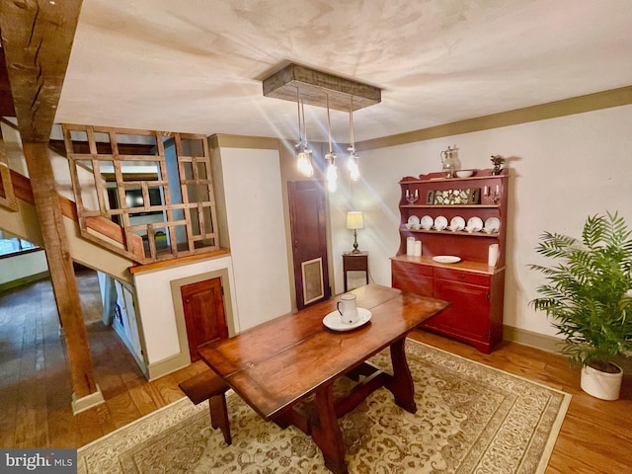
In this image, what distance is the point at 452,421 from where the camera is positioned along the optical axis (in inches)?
86.7

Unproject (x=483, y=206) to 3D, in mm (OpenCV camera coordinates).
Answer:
(1755, -316, 3129)

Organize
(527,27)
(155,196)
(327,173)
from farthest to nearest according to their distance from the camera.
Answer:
1. (155,196)
2. (327,173)
3. (527,27)

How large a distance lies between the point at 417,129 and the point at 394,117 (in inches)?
35.0

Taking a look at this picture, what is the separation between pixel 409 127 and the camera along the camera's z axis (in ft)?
11.6

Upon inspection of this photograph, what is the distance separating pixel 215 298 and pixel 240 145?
177 cm

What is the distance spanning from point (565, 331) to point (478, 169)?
1726 millimetres

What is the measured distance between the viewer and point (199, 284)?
326cm

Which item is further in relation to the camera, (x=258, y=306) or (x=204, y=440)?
(x=258, y=306)

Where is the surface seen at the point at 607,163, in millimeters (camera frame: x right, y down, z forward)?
(2462, -621, 2518)

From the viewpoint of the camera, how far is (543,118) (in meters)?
2.78

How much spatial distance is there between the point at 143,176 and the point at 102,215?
446 cm

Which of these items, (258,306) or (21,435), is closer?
(21,435)

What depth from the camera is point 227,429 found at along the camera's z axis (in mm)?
2117

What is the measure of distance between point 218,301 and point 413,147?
9.91 feet

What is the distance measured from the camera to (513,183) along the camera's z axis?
305cm

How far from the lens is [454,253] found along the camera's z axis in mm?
3588

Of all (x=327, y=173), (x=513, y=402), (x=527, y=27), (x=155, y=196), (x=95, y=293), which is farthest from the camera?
(x=155, y=196)

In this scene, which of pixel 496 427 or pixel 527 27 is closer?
pixel 527 27

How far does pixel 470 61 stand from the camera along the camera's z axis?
64.7 inches

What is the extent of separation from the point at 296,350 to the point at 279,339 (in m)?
0.19

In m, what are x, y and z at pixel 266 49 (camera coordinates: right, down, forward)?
(-0.23, -0.87, 1.39)

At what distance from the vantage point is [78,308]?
253cm
